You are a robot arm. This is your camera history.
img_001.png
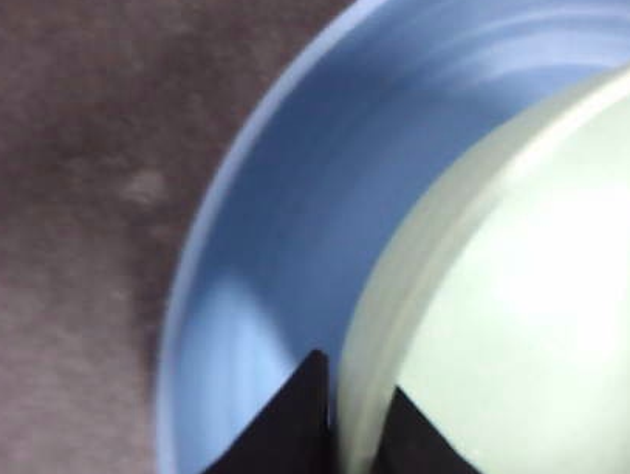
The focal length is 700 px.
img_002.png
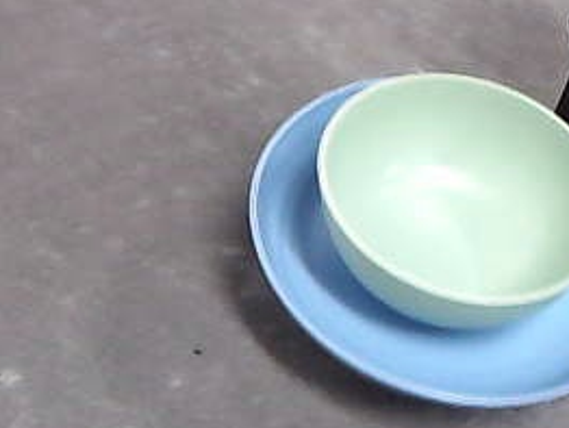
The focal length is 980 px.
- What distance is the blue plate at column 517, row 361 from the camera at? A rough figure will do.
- 47 cm
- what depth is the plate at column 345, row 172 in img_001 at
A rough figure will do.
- 16 cm
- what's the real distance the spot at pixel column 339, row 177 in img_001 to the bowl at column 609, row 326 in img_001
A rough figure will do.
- 7 cm
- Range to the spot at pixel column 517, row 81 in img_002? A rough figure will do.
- 67 cm
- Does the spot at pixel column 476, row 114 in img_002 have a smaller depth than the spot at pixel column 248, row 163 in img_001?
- no
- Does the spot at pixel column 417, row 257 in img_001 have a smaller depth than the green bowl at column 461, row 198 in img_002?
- yes
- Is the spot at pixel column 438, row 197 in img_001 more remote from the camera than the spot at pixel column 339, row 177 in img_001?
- no
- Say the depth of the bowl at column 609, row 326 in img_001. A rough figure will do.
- 15 cm
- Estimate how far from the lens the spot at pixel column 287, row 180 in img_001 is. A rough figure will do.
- 15 cm
